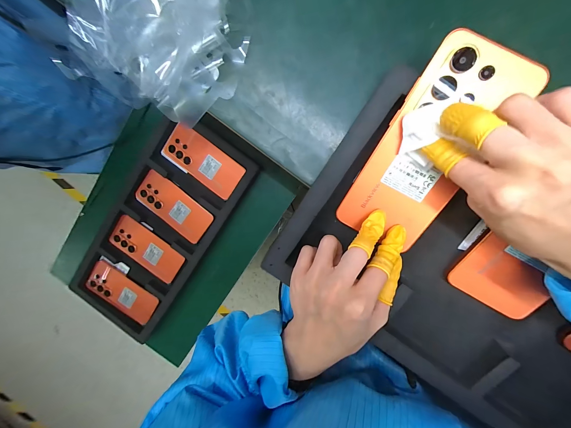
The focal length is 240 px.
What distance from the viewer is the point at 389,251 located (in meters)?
0.21

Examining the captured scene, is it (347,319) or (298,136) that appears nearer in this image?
(347,319)

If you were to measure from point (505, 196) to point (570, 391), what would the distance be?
0.25m

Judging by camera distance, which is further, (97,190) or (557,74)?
(97,190)

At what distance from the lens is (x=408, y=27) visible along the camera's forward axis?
217 mm

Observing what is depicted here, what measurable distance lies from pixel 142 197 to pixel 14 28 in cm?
30.4

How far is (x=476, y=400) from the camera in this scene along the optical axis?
0.761ft

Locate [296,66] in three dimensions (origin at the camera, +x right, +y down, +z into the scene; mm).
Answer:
(10, -145, 237)

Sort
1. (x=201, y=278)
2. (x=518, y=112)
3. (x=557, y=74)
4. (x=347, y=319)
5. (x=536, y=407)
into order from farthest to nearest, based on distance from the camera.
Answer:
(x=201, y=278), (x=536, y=407), (x=557, y=74), (x=347, y=319), (x=518, y=112)

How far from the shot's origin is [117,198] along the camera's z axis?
0.51 metres

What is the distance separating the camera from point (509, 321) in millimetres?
228

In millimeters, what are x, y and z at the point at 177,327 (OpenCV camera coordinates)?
(-239, 252, 535)

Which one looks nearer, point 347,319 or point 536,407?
point 347,319

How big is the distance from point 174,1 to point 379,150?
0.25 meters

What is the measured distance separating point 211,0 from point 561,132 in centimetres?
29.5

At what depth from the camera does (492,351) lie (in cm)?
23.8

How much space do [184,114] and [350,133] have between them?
177 millimetres

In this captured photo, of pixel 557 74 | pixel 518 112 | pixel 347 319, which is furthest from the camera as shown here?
pixel 557 74

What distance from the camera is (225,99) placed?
25.1 cm

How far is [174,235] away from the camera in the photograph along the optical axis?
51.2cm

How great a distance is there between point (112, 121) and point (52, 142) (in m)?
0.12

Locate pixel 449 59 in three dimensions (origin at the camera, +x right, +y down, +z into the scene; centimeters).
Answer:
(12.0, -11.3, 17.7)

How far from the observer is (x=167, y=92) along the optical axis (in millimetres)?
243
